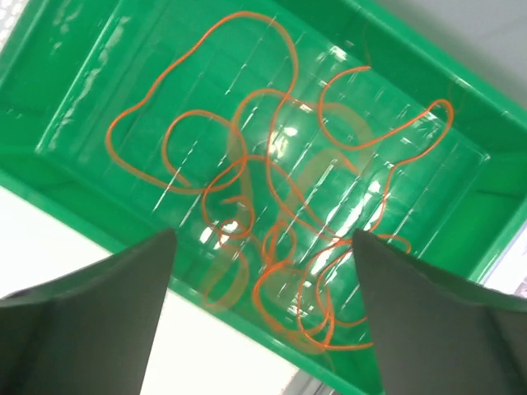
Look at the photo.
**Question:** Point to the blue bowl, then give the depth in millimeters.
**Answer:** not in frame

**Question:** If the end effector travels 100 millimeters straight along where it's pointed, does it stop short of the green tray at <74, 82>? Return a boolean.
**Answer:** true

